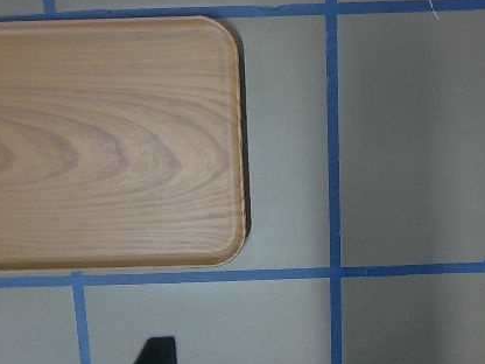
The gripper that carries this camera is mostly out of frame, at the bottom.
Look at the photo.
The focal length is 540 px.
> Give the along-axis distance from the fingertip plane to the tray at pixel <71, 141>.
roughly 325 mm
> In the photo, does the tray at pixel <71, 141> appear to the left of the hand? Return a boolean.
true
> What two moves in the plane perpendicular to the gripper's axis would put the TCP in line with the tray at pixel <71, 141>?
left: 214 mm, then up: 32 mm
